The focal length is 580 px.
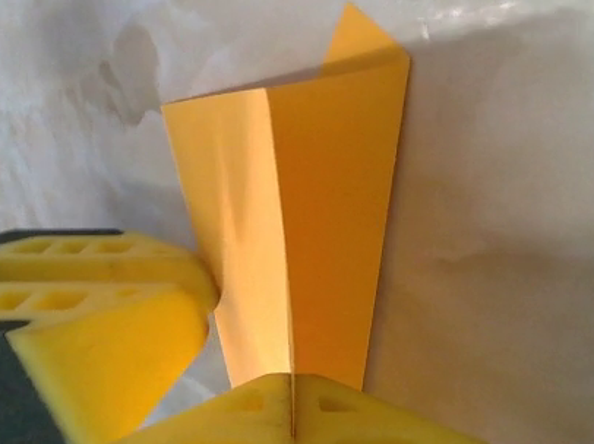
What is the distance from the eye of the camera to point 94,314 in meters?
0.12

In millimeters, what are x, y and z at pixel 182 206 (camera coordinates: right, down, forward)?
(-33, -5, 164)

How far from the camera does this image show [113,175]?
19.5 cm

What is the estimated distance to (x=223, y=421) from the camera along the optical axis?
2.96 inches

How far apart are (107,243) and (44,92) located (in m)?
0.10

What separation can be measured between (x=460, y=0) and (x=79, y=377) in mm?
96

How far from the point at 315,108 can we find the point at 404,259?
3.3 cm

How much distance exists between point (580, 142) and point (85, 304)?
98mm

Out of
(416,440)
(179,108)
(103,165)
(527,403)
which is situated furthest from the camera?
(103,165)

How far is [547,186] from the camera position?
7.7 cm

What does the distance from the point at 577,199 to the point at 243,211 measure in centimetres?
6.2

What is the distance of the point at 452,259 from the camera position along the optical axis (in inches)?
3.73

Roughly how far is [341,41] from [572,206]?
0.147 feet

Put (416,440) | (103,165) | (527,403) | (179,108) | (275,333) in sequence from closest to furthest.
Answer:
(416,440) < (527,403) < (275,333) < (179,108) < (103,165)

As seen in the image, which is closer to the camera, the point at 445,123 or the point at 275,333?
the point at 445,123

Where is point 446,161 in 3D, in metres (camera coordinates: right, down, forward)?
(0.023, -0.009, 0.088)

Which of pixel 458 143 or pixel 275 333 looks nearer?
pixel 458 143

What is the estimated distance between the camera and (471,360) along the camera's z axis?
9.9cm

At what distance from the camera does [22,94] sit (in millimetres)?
245

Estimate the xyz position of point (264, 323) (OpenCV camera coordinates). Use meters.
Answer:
(-0.007, 0.021, 0.121)

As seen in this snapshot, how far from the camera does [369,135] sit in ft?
0.30

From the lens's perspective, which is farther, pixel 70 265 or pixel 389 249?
pixel 70 265

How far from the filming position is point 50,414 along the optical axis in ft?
0.37
